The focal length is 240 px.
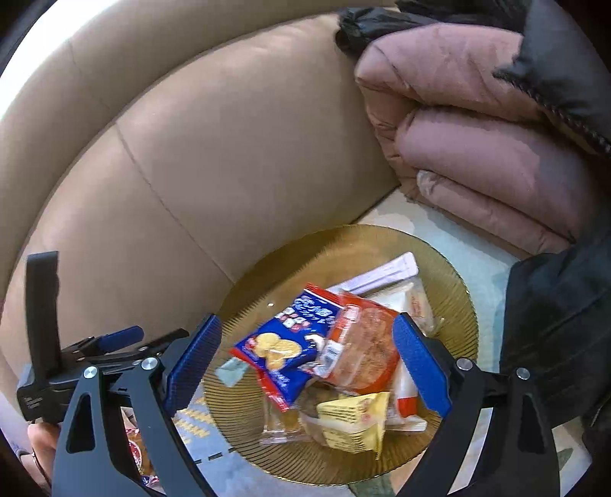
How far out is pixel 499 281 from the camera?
0.20 m

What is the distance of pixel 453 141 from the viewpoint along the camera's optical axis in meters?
0.18

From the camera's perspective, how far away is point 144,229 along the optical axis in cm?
20.4

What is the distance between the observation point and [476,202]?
0.20 metres

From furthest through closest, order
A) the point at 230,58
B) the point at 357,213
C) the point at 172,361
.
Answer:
the point at 357,213, the point at 230,58, the point at 172,361

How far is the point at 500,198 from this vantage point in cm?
15.8

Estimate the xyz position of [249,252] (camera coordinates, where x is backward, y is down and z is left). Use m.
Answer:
(-0.259, 0.002, 0.063)

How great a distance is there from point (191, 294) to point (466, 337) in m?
0.28

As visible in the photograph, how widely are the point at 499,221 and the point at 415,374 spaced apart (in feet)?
0.64

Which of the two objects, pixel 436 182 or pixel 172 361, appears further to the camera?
pixel 436 182

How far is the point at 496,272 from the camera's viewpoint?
0.695 feet

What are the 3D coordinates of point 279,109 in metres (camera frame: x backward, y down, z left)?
(-0.216, -0.149, 0.028)

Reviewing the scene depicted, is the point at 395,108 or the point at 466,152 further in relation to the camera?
the point at 395,108

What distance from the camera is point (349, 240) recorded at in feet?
0.90

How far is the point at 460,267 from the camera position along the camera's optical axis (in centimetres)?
24.4

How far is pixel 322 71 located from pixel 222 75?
4.40 inches

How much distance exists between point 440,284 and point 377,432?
134 mm
